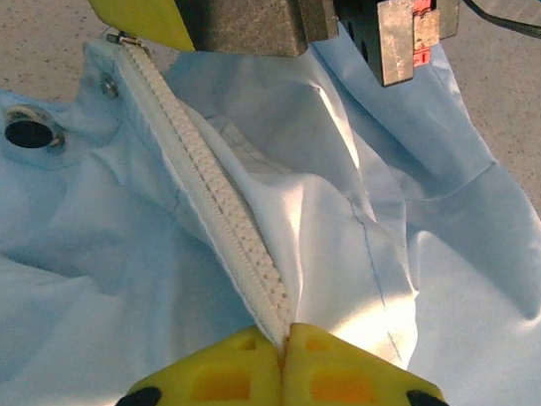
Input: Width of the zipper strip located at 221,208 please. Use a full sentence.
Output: The real-world width of the zipper strip located at 221,208 is close to 1.0 cm.
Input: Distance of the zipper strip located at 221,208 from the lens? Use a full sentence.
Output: The camera is separated from the zipper strip located at 221,208 by 9.1 cm.
